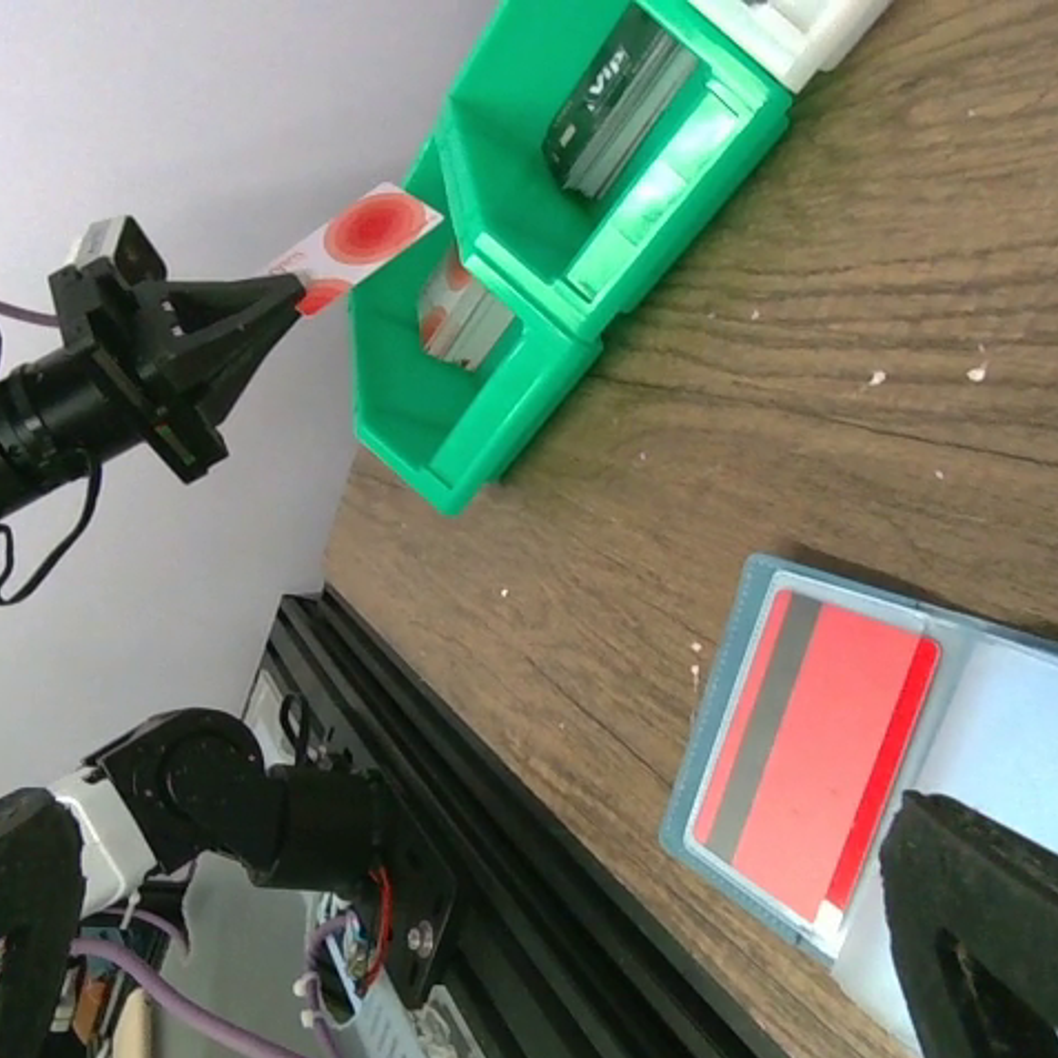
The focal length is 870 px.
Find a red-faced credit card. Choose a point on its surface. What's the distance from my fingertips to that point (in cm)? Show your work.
Where the fingertips would meet: at (482, 844), depth: about 9.5 cm
Red-faced credit card: at (835, 688), depth: about 24.7 cm
Forward = object depth - fingertip depth = 24.7 - 9.5 = 15.2 cm
Right of the fingertips: about 10.4 cm
Down from the fingertips: about 1.0 cm
Straight-line distance = sqrt(forward^2 + right^2 + down^2) = sqrt(15.2^2 + 10.4^2 + 1.0^2) = 18.4 cm
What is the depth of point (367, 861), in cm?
44.6
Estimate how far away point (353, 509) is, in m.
0.649
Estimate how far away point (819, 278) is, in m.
0.307
